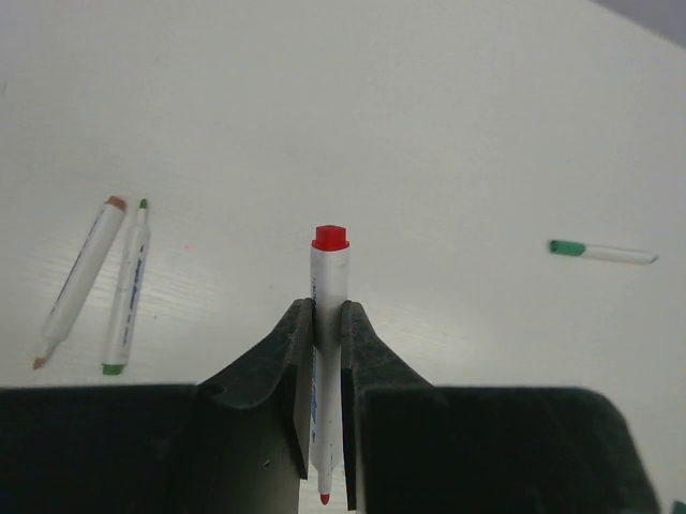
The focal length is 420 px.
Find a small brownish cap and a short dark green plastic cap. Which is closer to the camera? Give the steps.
Small brownish cap: at (115, 200), depth ~ 26.9 cm
Short dark green plastic cap: at (558, 246), depth ~ 37.1 cm
Depths: 26.9 < 37.1
Closer: small brownish cap
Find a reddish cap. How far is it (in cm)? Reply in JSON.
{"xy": [332, 240], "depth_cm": 13.5}
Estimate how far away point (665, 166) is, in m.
0.44
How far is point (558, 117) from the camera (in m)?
0.40
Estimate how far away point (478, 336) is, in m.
0.34
